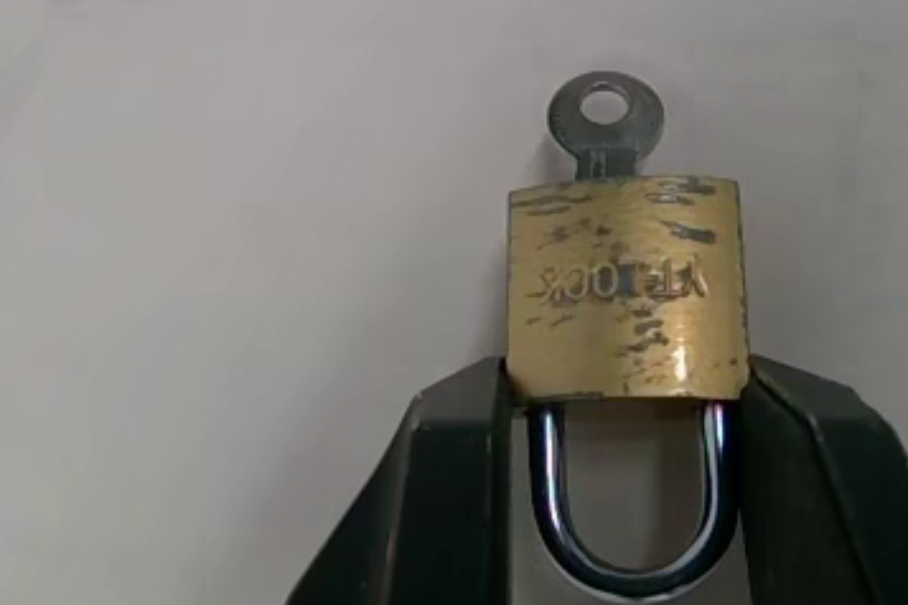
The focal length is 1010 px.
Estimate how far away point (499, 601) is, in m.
0.068
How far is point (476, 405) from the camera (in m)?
0.083
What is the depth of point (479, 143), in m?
0.117
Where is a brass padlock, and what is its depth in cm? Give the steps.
Position in the image: (624, 260)
Edges: (510, 335), (746, 338)
Span in the image = √((746 − 510)² + (338 − 335)²) = 236 px
Real span ≈ 2.3 cm
Distance = focal length × real span ÷ span in the image = 1010 × 2.3 ÷ 236 = 9.8 cm
